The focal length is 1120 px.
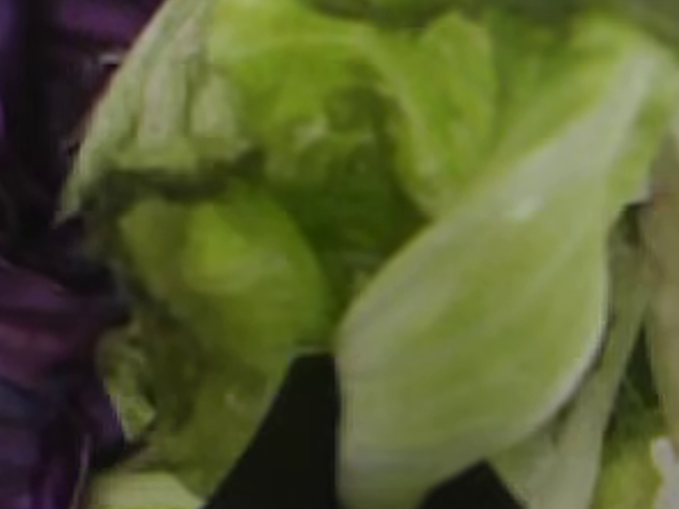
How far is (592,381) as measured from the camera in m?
0.140

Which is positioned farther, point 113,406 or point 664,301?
point 113,406

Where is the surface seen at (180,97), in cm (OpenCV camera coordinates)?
(-2.0, -1.9, 13.7)

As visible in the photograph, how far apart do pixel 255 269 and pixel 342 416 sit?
0.031m

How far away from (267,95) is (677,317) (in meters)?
0.055

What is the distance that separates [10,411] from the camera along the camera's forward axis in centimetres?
15.8

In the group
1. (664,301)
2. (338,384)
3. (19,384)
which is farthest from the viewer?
(19,384)

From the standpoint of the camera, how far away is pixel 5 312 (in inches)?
5.90

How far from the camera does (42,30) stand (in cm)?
15.1

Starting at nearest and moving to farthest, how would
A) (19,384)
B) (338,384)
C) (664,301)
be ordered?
1. (338,384)
2. (664,301)
3. (19,384)

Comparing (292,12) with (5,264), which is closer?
(292,12)

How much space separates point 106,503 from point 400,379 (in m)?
0.085

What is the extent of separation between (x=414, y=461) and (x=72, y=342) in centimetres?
7.3

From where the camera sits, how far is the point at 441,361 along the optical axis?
3.77 inches

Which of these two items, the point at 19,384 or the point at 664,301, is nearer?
the point at 664,301

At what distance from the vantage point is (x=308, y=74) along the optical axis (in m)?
0.123

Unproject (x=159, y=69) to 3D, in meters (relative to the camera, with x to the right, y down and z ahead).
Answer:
(-0.023, -0.023, 0.141)

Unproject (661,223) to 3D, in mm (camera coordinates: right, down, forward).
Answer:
(39, -4, 134)

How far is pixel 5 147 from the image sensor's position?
14.0 centimetres

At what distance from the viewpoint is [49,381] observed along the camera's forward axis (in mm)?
156

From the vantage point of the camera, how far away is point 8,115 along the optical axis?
0.465ft

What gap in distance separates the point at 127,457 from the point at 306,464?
3.22 inches

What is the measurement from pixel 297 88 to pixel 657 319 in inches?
2.04
